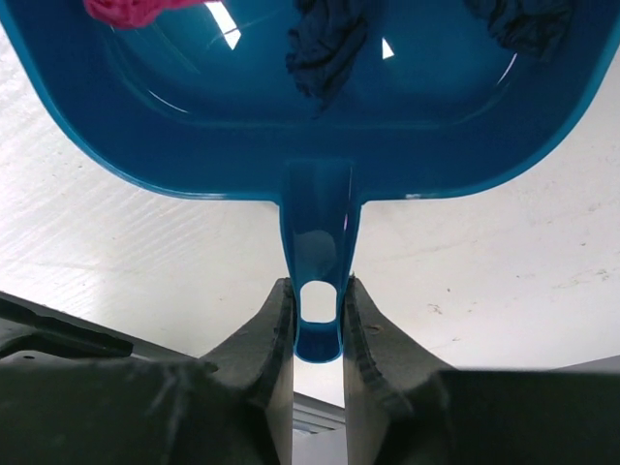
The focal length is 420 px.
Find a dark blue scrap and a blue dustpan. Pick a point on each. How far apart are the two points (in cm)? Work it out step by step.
Dark blue scrap: pixel (328, 36), depth ≈ 10.0 cm
Blue dustpan: pixel (171, 97), depth ≈ 11.1 cm
Difference in the image plane ≈ 4.3 cm
Depth difference = 11.1 - 10.0 = 1.1 cm
Total distance = √(difference in the image plane² + depth difference²) = √(4.3² + 1.1²) = 4.4 cm
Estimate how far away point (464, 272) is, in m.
0.22
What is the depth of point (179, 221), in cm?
17.1
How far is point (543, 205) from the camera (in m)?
0.18
